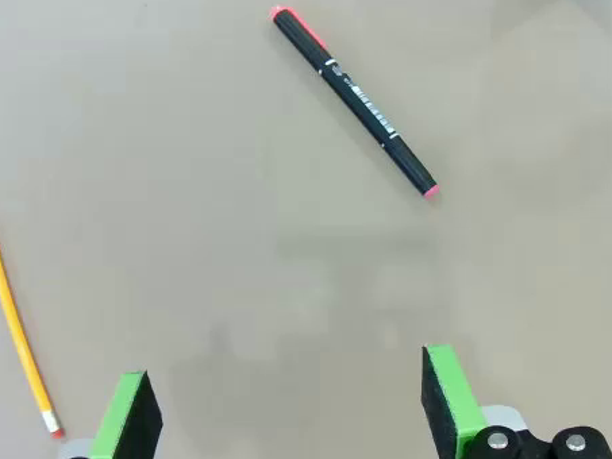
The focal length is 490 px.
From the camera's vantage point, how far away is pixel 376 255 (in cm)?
24.7

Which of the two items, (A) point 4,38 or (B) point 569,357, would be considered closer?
(B) point 569,357

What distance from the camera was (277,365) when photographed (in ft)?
0.809

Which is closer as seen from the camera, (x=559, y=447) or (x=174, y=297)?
(x=559, y=447)

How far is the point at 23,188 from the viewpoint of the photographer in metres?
0.274

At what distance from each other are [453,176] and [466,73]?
0.195 feet

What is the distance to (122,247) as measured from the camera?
262 mm

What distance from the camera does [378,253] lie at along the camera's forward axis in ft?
0.811

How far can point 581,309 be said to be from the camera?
23.2cm

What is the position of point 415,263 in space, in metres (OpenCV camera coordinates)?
(0.056, 0.017, 0.245)

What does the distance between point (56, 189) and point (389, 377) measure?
22.1 centimetres

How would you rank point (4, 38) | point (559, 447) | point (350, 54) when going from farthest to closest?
1. point (4, 38)
2. point (350, 54)
3. point (559, 447)

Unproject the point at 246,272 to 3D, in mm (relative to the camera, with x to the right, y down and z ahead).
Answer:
(-31, 22, 253)

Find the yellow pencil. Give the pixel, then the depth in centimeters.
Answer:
[15, 321], 26.1 centimeters

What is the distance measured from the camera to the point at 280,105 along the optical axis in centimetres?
26.1

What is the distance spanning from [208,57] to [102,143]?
81 millimetres

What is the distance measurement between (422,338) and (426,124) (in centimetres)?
11.1

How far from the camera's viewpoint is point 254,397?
246 mm
